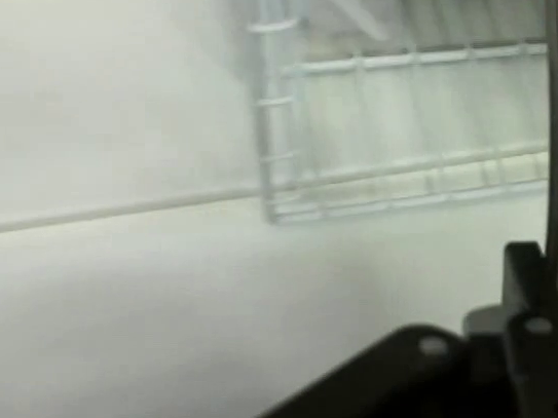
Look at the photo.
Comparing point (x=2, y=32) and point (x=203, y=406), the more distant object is point (x=2, y=32).
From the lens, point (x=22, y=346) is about forty centimetres away.
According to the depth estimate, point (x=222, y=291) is forty-one centimetres from the camera.
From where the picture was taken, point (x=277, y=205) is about forty-three centimetres away.
